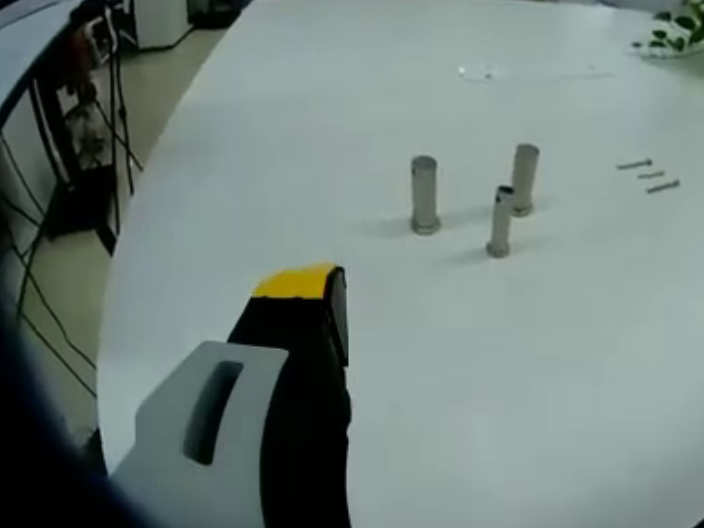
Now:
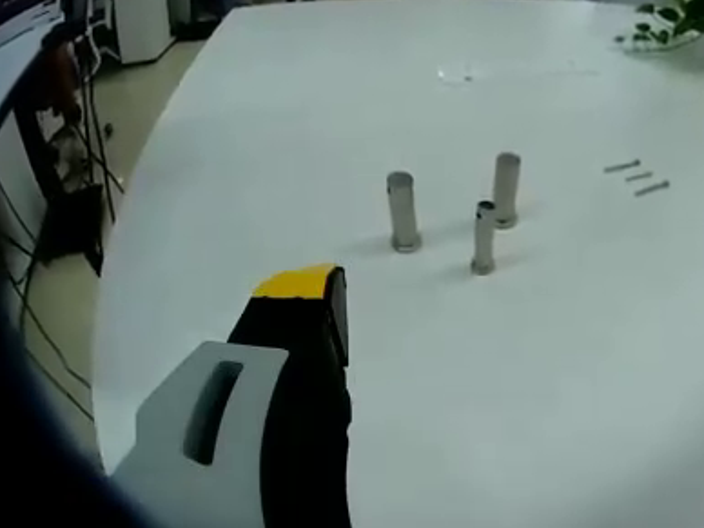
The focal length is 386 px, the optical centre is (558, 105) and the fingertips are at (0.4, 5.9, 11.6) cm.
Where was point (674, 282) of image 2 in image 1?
[680, 275]
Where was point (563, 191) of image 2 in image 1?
[577, 185]
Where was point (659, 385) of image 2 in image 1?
[663, 374]
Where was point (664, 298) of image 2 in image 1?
[671, 290]
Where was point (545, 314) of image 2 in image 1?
[556, 299]
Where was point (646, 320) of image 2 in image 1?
[653, 310]
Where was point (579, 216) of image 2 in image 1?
[592, 209]
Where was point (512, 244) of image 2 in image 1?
[527, 231]
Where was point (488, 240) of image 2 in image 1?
[505, 226]
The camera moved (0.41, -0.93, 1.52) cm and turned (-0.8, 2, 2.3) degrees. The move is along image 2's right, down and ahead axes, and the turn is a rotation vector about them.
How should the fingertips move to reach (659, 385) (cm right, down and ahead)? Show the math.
Match in image 1: (663, 374)
Lens distortion: too large to triangulate
Depth ≈ 19.9 cm
Right of the camera ≈ 6.7 cm
Down from the camera ≈ 18.5 cm
From the fingertips = (right, down, depth) − fingertips = (6.7, 18.5, 19.9) − (0.4, 5.9, 11.6) = (6.3, 12.6, 8.3) cm
If I closed now, would that point be between the fingertips? no
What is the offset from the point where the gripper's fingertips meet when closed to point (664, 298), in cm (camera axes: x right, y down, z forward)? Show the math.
Match in image 1: (671, 290)
Lens distortion: too large to triangulate
Depth ≈ 27.1 cm
Right of the camera ≈ 8.4 cm
Down from the camera ≈ 15.4 cm
From the fingertips = (right, down, depth) − fingertips = (8.4, 15.4, 27.1) − (0.4, 5.9, 11.6) = (8.0, 9.5, 15.5) cm
If I closed now, would that point be between the fingertips? no
